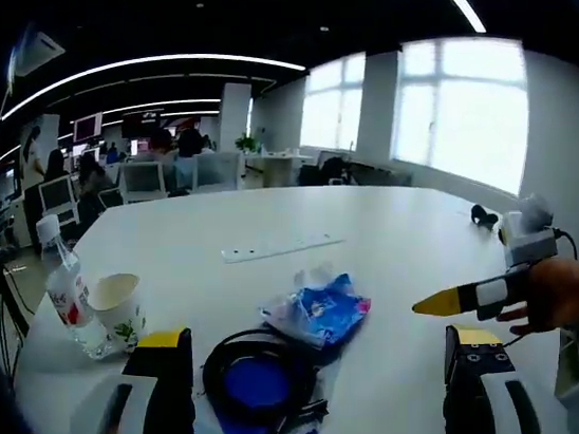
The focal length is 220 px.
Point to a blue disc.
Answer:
[258, 372]

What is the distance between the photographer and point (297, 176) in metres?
3.047

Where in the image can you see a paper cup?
(118, 308)

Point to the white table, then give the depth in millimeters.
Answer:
(395, 240), 561 millimeters

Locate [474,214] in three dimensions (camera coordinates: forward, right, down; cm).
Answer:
(81.7, 89.5, -3.3)

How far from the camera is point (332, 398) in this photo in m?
0.167

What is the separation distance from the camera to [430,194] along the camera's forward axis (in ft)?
4.383

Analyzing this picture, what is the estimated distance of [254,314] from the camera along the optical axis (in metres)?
0.290

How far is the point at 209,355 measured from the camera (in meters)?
0.193

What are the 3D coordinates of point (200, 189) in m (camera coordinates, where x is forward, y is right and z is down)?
(1.893, -0.802, -0.255)

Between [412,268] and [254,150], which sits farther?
[254,150]

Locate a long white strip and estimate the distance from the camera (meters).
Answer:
(279, 247), 0.489 meters

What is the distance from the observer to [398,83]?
2.334m

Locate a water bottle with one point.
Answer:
[66,298]

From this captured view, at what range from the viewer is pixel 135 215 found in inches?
25.62

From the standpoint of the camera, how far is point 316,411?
0.144 m

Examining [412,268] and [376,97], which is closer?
[412,268]

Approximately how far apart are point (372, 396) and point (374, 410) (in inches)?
0.70

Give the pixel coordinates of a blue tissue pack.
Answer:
[319, 306]

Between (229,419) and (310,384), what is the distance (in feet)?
0.282

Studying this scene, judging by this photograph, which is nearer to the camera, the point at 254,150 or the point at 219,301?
the point at 219,301

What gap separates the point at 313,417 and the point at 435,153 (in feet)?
9.042

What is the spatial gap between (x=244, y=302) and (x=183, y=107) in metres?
6.380
